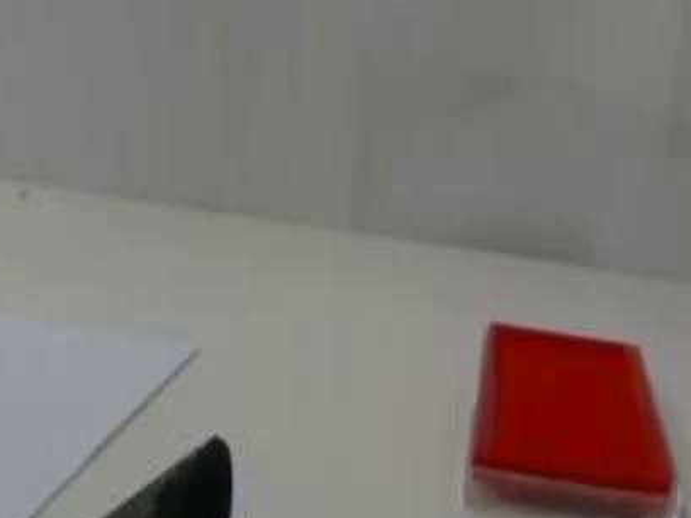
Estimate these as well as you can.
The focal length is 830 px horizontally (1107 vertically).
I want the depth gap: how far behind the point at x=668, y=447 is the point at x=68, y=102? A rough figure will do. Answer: Close to 32 centimeters.
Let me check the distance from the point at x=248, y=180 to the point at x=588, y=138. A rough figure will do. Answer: Somewhere around 26 centimeters.
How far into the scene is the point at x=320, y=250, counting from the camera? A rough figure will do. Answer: It's roughly 61 centimeters from the lens.
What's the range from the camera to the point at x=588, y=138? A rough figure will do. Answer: The point at x=588, y=138 sits about 60 centimeters away.
